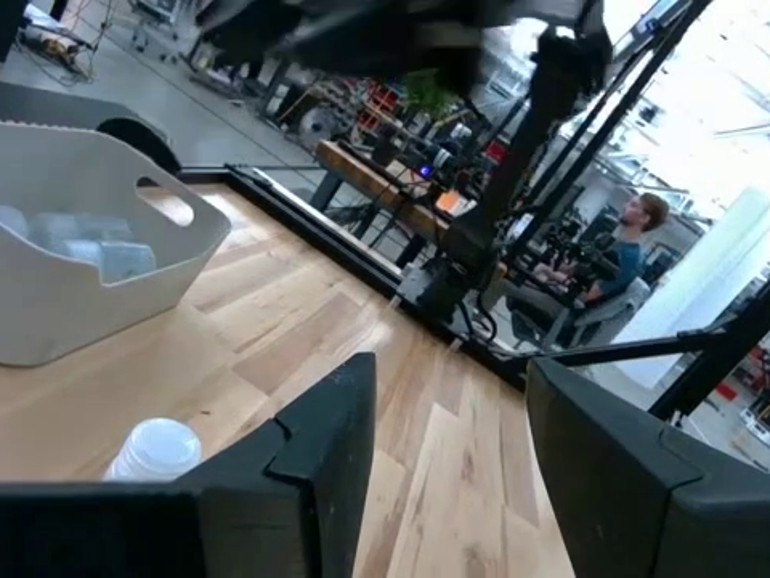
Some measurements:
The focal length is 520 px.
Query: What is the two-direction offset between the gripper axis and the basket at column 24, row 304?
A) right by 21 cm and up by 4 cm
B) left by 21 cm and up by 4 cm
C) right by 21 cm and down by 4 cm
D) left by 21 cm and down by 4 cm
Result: D
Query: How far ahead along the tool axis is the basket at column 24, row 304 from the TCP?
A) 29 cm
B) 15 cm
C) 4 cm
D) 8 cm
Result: B
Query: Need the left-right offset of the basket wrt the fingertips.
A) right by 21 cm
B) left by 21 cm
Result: B
